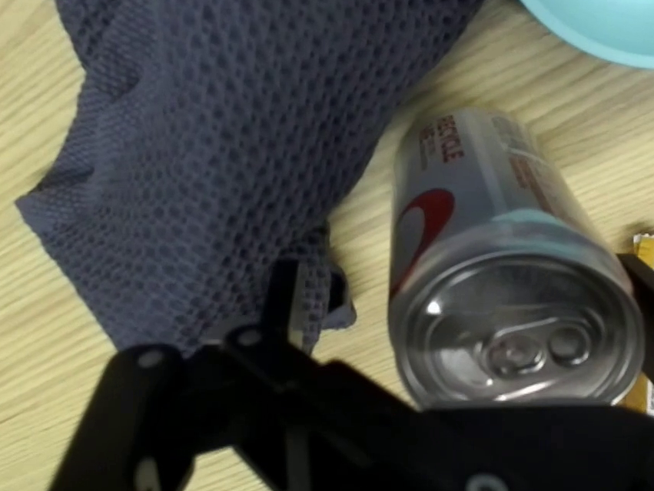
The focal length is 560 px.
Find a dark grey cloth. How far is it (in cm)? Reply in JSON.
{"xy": [219, 115], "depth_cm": 15.1}
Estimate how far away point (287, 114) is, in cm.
15.7
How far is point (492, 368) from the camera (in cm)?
12.7
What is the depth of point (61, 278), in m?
0.26
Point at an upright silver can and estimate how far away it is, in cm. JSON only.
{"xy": [488, 184], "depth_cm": 14.2}
